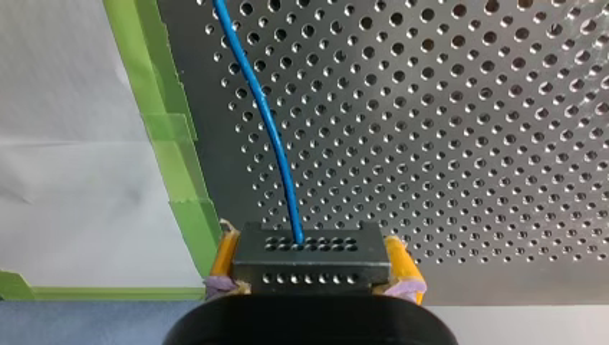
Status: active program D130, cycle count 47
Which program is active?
D130

Of the spot at (332, 207) and the point located at (467, 143), is the latter farther from the camera?
no

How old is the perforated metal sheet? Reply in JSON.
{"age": null, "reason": "The photo can't show how old the sheet is."}

Say the depth of the spot at (211, 223).
42.1 cm

Work out whether the spot at (361, 66) or the spot at (359, 157) is the more distant one.
the spot at (359, 157)

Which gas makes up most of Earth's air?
Nitrogen

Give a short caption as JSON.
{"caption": "A blue cable running across a perforated metal panel beside green tape"}

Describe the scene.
A grey metal panel full of round holes fills much of the view, with a thin blue cable running down over it to a dark block with holes at the bottom. Orange and pale purple pieces stick out on both sides of the block. To the left, white sheeting is edged with bright green tape.

